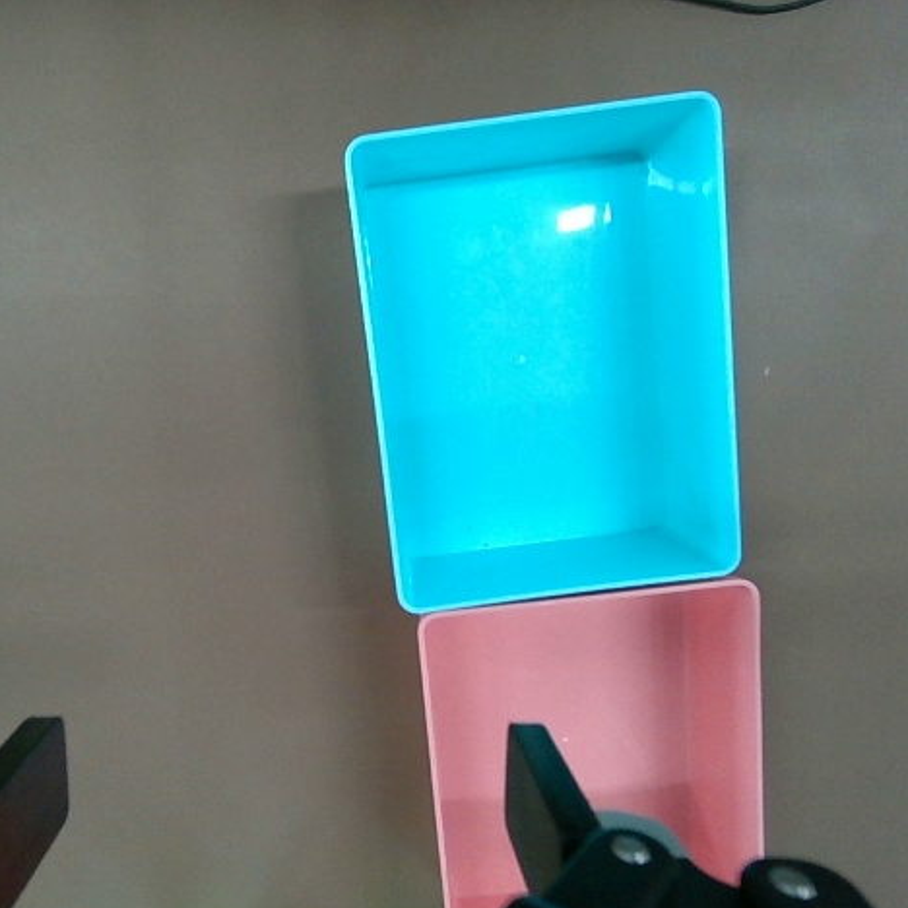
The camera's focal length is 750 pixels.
Q: Work out how far the pink bin at x=641, y=678 is from the camera's viewpoint. I need it in mm. Leave out the unit.
A: 633
Q: width of the blue bin at x=542, y=251, in mm? Leave out the unit.
A: 254
Q: Please compute the straight-line distance between the pink bin at x=641, y=678 and the blue bin at x=542, y=251. I need it in mm. Leave out the unit.
A: 364
